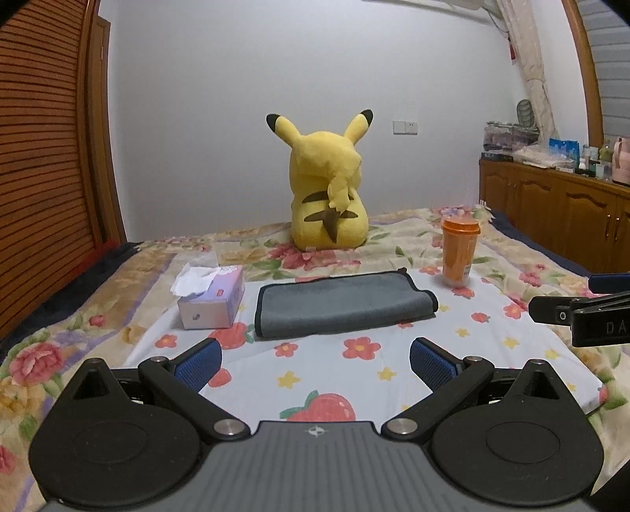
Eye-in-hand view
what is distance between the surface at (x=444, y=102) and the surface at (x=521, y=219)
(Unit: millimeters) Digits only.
901
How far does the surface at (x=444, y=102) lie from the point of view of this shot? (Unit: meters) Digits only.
1.576
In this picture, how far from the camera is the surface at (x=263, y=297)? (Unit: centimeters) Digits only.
52.8
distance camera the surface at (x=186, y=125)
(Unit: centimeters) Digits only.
150.0
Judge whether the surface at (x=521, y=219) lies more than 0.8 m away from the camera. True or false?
true
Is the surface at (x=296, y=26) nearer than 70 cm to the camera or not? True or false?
false
